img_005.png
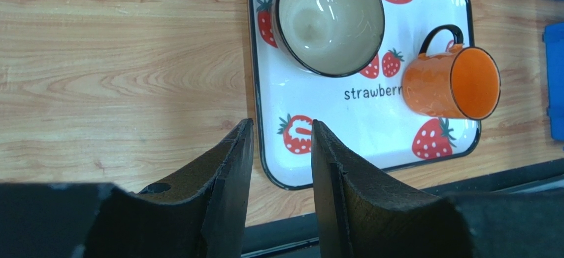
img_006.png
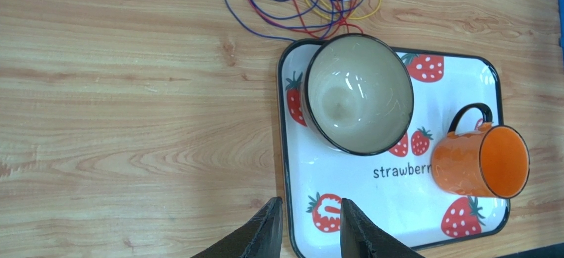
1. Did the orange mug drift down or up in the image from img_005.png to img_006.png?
down
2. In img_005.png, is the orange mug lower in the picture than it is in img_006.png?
no
